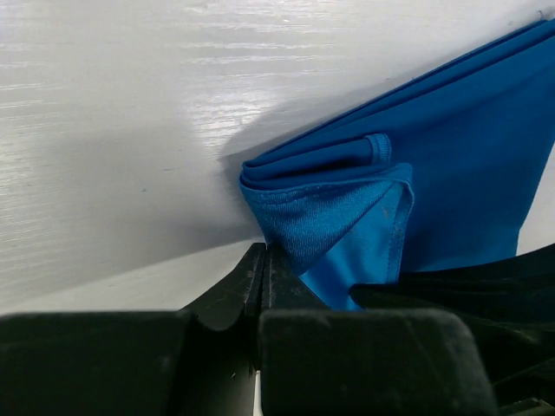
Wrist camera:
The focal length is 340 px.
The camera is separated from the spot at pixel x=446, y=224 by 21.0 centimetres.
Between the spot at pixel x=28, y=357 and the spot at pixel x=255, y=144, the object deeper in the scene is the spot at pixel x=255, y=144.
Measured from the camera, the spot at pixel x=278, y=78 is 12.0 centimetres away.
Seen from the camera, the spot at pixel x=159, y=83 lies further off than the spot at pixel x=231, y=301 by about 2.2 centimetres.
